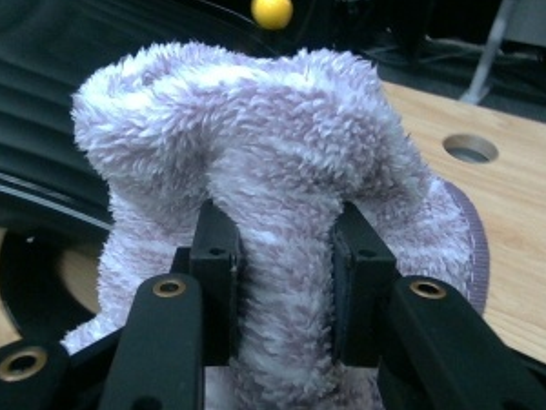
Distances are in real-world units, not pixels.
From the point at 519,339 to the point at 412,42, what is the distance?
1.681 m

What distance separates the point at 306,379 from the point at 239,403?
0.051ft

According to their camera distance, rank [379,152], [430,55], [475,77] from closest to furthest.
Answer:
[379,152]
[475,77]
[430,55]

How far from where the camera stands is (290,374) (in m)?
0.083

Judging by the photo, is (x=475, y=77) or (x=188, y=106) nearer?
(x=188, y=106)

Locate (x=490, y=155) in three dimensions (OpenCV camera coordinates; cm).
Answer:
(20.8, -4.7, 40.2)

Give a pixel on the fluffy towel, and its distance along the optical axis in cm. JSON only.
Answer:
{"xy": [252, 128], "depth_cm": 8.9}

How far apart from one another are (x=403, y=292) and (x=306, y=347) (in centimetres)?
2.5

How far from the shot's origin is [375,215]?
0.113 m

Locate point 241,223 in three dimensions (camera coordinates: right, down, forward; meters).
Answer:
(-0.007, 0.004, 0.090)

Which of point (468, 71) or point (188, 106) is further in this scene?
point (468, 71)

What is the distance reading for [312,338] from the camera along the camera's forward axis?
0.084 meters

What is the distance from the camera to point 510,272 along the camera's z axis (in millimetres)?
300

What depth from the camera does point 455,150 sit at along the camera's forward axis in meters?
0.411

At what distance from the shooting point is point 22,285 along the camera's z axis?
0.278m

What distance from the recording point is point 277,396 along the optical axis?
0.083 metres

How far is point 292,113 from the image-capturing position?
0.089 metres

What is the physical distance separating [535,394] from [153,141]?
77 mm
